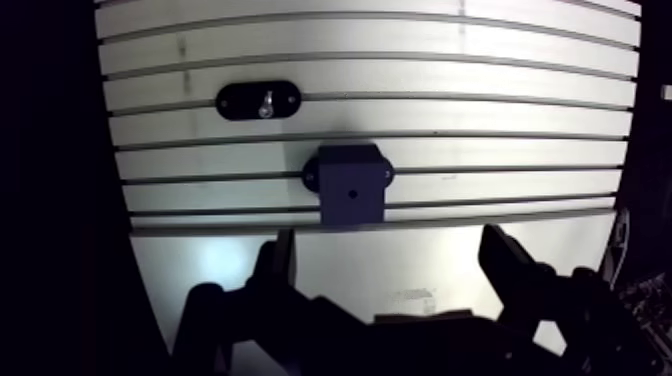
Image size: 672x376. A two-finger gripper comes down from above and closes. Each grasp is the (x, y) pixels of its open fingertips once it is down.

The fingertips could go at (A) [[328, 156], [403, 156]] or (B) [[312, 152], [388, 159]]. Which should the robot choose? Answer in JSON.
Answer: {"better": "B", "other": "finger_hits_object"}

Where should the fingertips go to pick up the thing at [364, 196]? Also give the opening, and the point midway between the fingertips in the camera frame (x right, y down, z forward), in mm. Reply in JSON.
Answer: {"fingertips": [[313, 185], [388, 182]], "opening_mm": 90, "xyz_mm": [35, -10, 458]}

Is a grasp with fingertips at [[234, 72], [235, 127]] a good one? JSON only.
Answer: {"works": true}

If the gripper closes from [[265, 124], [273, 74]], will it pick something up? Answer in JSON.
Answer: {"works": true}

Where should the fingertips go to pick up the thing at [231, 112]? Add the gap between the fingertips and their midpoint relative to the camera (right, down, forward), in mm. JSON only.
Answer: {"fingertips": [[258, 72], [260, 127]], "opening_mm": 68, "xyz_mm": [-75, -111, 452]}

